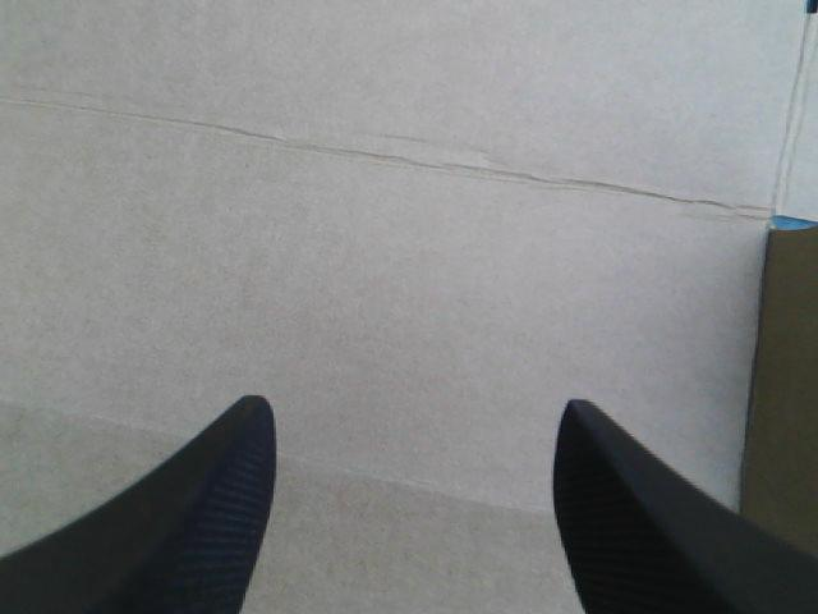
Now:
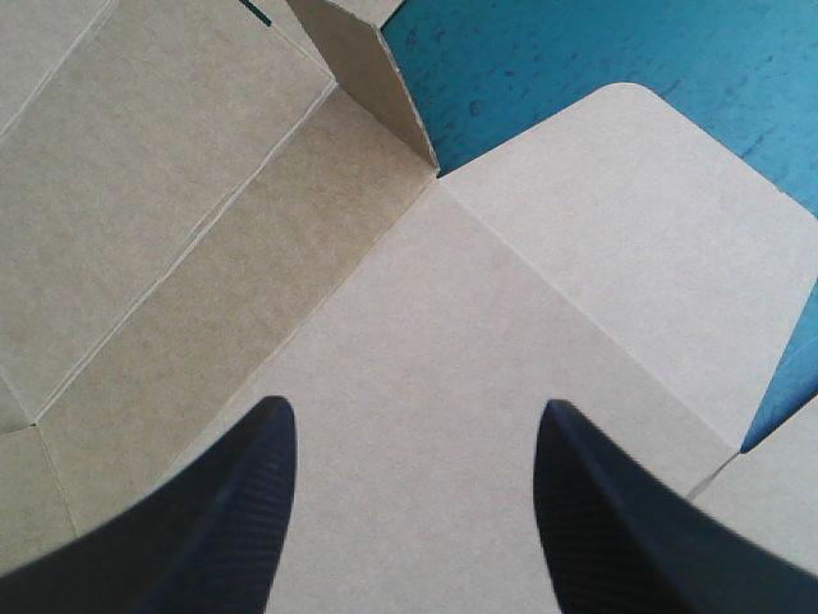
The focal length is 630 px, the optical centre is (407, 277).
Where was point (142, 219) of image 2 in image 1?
out of view
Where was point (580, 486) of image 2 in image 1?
on the gripper
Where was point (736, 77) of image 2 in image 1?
out of view
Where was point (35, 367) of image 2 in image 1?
out of view
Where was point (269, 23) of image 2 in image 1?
out of view
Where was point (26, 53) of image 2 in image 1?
out of view
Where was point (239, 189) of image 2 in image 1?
out of view
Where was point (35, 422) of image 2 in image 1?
out of view
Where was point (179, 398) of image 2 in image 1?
out of view
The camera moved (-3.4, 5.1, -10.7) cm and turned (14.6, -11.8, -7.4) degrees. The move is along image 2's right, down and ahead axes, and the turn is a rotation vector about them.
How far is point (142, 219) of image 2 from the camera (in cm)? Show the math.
Match in image 1: out of view, so can't triangulate
Depth by eye ~ 38.7 cm
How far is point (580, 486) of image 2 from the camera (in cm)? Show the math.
Match in image 1: it moves with the camera, so can't triangulate
Depth by eye ~ 9.4 cm
